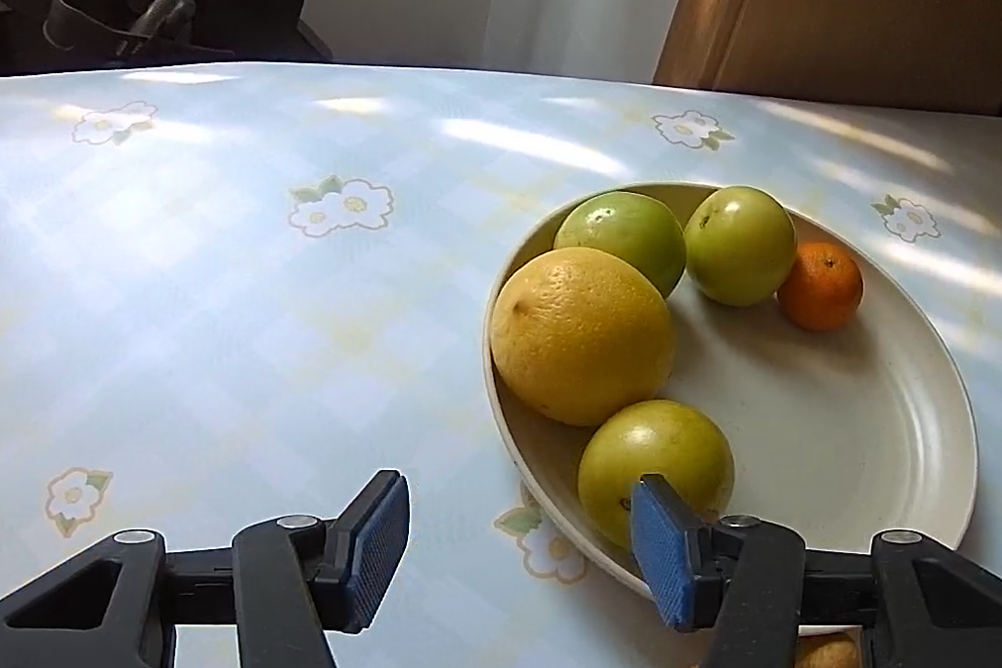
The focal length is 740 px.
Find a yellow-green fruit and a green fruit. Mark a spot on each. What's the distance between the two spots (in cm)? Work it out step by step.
Yellow-green fruit: pixel (581, 329), depth ≈ 21.7 cm
Green fruit: pixel (631, 227), depth ≈ 26.2 cm
Gap in the image plane ≈ 4.2 cm
Depth gap = 26.2 - 21.7 = 4.5 cm
Distance = sqrt(gap in the image plane^2 + depth gap^2) = sqrt(4.2^2 + 4.5^2) = 6.2 cm
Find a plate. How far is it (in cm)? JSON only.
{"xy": [851, 428], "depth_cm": 27.4}
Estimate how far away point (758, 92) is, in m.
0.48
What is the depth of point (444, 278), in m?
0.29
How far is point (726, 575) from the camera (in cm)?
10.1
